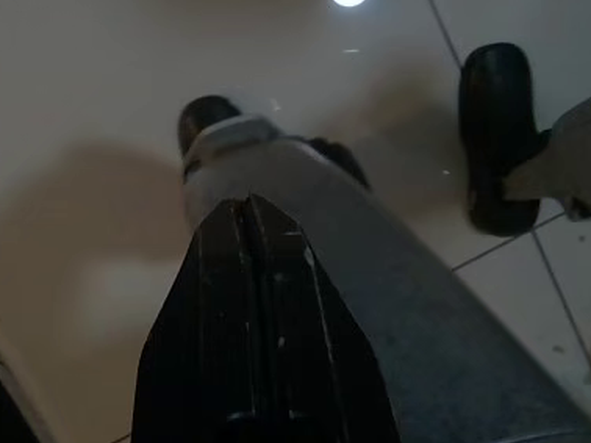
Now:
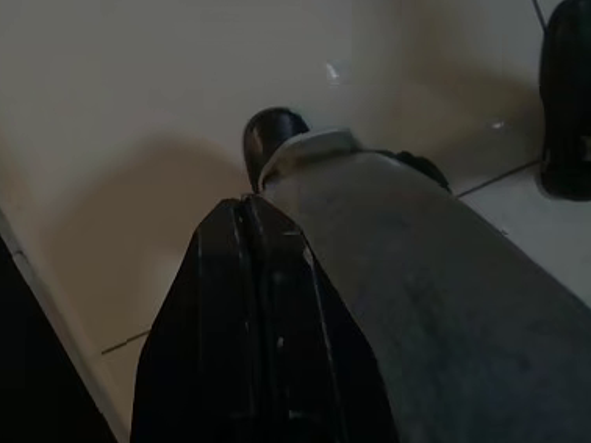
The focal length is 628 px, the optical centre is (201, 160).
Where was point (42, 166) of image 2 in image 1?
[20, 276]
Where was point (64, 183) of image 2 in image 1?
[42, 291]
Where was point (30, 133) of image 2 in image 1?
[7, 245]
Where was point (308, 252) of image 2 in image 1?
on the gripper
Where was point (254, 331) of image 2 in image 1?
on the gripper
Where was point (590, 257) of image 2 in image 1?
[541, 334]
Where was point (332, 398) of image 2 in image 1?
on the gripper
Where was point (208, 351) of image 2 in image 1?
on the gripper
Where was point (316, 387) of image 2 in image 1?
on the gripper
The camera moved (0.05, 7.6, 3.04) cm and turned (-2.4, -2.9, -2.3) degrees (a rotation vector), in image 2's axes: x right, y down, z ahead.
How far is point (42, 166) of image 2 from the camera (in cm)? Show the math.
Same point in image 1: (20, 276)
Lens distortion: small
Without the rotation = (20, 276) rotated by (2.4, 2.9, 2.3) degrees = (51, 241)
Shift in y = 241 - 166 = 75 px
Pixels from centre = 241 - 160 = 81 px
Depth = (focal length * move down - pixels from centre * move ahead) / shift = (628 * 7.6 - 81 * 3.04) / 75 = (4772.8 - 246.24) / 75 = 4526.56 / 75 = 60.4 cm
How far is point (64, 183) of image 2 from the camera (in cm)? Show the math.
Same point in image 1: (42, 291)
Lens distortion: small
Without the rotation = (42, 291) rotated by (2.4, 2.9, 2.3) degrees = (72, 257)
Shift in y = 257 - 183 = 74 px
Pixels from centre = 257 - 160 = 97 px
Depth = (focal length * move down - pixels from centre * move ahead) / shift = (628 * 7.6 - 97 * 3.04) / 74 = (4772.8 - 294.88) / 74 = 4477.92 / 74 = 60.5 cm
